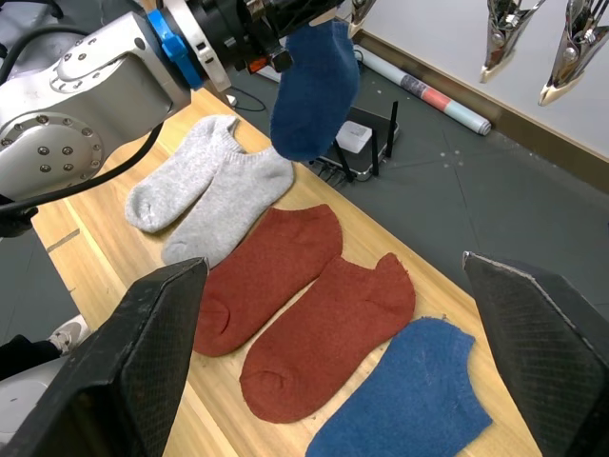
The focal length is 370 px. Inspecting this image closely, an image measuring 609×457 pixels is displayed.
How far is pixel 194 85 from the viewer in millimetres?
244

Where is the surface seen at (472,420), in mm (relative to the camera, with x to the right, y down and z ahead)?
(133, 154, 293)

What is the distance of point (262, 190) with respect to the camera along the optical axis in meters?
0.44

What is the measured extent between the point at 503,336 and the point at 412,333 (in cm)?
26.8

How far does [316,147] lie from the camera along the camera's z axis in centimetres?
39.3

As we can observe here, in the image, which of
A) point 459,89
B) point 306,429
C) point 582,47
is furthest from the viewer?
point 459,89

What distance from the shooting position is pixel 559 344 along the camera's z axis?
0.07 meters

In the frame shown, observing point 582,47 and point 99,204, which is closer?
point 582,47

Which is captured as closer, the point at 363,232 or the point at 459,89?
the point at 363,232

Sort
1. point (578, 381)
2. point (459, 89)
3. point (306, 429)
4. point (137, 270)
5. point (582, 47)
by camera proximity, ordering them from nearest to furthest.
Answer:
point (578, 381) < point (582, 47) < point (306, 429) < point (137, 270) < point (459, 89)

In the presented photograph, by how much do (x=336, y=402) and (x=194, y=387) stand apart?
0.14 m

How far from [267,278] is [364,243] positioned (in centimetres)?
10.9

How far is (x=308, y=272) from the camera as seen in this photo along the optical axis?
389mm

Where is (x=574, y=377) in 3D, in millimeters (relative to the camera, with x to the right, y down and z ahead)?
(45, 25, 62)

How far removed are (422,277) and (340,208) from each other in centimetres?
11.7

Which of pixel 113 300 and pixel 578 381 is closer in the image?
pixel 578 381

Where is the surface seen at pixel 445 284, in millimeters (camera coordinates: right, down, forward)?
(135, 55, 356)

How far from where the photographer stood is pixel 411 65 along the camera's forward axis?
129.5 cm

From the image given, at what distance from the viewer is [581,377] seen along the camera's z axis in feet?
0.20

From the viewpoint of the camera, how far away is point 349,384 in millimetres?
330

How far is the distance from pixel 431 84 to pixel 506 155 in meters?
0.36

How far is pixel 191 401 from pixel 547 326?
349mm

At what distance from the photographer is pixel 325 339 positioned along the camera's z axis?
1.150 ft
